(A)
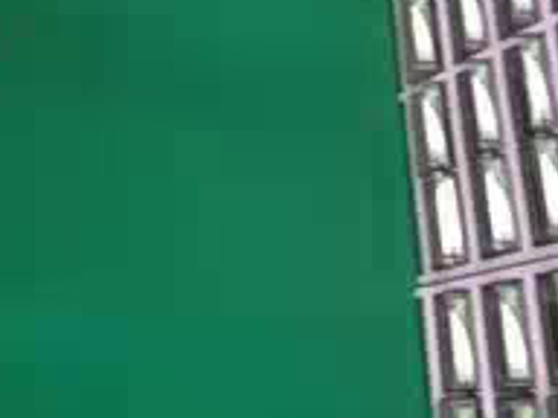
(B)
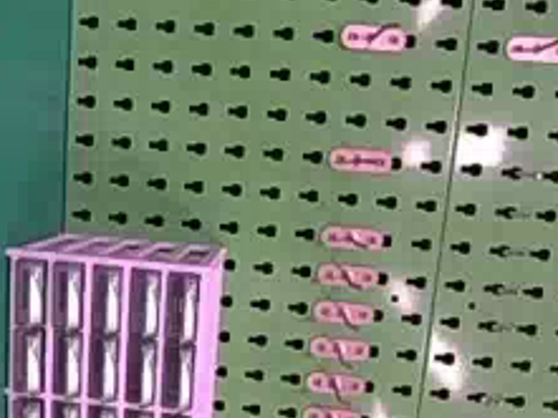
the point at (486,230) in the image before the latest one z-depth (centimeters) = 45.7
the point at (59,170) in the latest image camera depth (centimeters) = 69.0
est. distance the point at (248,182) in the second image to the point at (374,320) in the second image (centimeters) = 24.8
